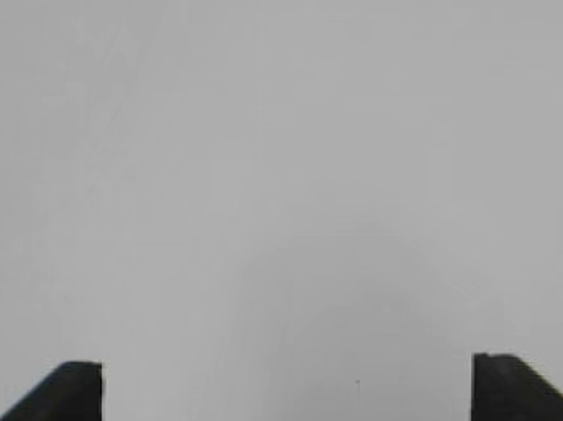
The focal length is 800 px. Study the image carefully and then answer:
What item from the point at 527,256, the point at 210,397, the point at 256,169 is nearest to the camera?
the point at 210,397

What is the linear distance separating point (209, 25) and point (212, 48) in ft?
0.07

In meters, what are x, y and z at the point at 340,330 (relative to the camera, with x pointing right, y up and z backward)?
(0.029, -0.059, -0.391)

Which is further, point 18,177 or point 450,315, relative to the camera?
point 18,177

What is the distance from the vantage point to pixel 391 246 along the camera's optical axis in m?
0.42

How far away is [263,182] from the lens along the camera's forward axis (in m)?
0.45

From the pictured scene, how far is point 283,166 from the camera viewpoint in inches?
18.06

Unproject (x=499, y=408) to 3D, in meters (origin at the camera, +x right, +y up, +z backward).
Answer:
(0.028, -0.026, -0.103)

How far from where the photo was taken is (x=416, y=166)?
0.46 meters

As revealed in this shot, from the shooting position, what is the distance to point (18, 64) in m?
0.52

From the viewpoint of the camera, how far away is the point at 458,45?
1.699 feet

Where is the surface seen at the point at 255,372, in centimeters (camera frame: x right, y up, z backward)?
(-1.2, -7.7, -37.8)

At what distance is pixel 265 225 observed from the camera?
0.43 metres

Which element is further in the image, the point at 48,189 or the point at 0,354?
the point at 48,189

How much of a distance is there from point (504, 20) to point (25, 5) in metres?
0.32

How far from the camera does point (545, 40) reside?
1.701 ft

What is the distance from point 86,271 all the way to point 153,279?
0.04m

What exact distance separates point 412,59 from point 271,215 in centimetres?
15.0

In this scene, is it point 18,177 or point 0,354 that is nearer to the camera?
point 0,354

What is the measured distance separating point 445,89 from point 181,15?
182mm

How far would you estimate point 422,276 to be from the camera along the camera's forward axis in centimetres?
40.8

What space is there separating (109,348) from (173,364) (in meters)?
0.03

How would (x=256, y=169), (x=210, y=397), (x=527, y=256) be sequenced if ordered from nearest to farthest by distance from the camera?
(x=210, y=397)
(x=527, y=256)
(x=256, y=169)
